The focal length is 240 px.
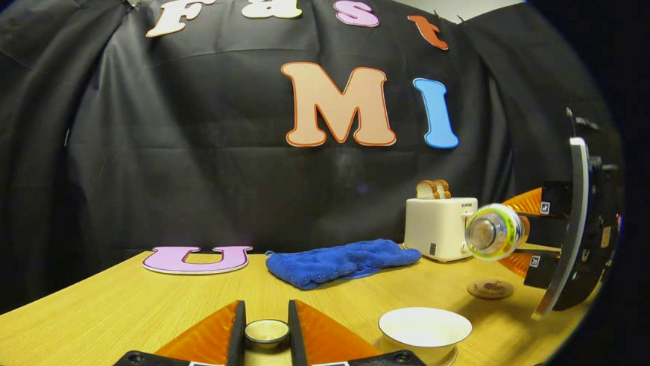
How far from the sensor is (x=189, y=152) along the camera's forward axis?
610mm

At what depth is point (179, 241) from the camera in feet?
1.935

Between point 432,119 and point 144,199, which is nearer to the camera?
point 144,199

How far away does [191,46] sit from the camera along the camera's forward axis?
0.590 metres

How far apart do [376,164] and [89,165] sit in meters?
0.872

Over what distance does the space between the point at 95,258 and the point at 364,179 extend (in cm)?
87.6

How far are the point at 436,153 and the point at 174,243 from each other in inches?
36.66

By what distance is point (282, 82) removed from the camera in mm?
662

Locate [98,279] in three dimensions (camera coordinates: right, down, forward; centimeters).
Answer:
(-42.1, 21.1, 26.5)

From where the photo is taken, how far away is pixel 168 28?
22.09 inches

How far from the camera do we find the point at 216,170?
0.633 metres

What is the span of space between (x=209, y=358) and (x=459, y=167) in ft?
3.078

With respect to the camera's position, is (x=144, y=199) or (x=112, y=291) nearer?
(x=112, y=291)

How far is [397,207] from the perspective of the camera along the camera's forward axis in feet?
2.457

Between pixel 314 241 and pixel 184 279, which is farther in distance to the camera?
pixel 314 241

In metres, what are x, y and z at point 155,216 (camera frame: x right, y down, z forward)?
(-0.487, 0.108, 0.558)

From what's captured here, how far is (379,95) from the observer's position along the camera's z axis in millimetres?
736

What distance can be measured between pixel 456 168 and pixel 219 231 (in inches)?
33.62

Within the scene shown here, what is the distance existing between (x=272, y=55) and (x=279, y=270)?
2.313ft

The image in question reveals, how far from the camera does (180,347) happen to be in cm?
6.8

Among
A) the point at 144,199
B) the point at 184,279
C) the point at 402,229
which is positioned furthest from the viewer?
the point at 402,229

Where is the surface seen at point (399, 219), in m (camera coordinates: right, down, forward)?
(0.247, 0.129, 0.748)

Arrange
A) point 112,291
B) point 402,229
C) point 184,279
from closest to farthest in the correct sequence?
point 112,291 < point 184,279 < point 402,229
